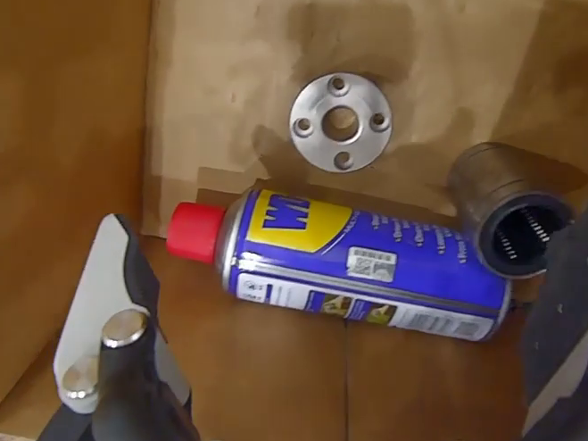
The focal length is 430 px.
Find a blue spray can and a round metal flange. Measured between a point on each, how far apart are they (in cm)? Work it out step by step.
Blue spray can: at (368, 270), depth ≈ 22.8 cm
Round metal flange: at (335, 123), depth ≈ 24.3 cm
Offset across the image ≈ 8.3 cm
Depth offset = 24.3 - 22.8 = 1.5 cm
Total distance = √(offset across the image² + depth offset²) = √(8.3² + 1.5²) = 8.4 cm
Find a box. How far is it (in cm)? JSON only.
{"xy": [20, 55], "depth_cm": 13.8}
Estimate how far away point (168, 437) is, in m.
0.068
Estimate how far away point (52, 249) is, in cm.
18.5
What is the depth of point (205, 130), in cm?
25.9
